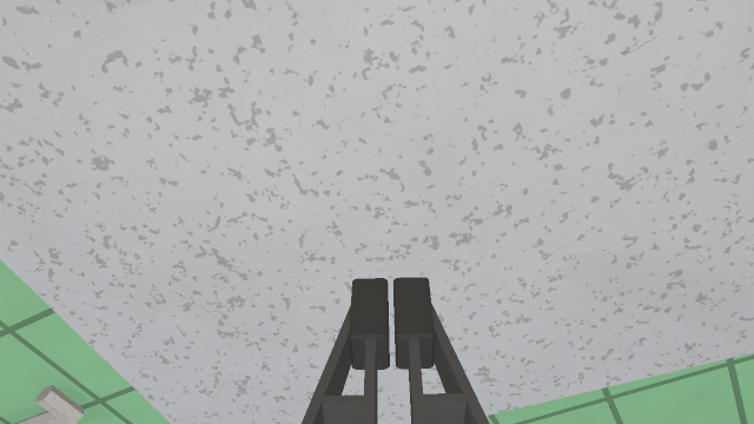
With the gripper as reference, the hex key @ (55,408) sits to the left.
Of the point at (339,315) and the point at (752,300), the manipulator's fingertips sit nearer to the point at (339,315).
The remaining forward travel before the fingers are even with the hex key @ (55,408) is 2.4 cm.
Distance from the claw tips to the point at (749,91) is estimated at 9.2 cm.
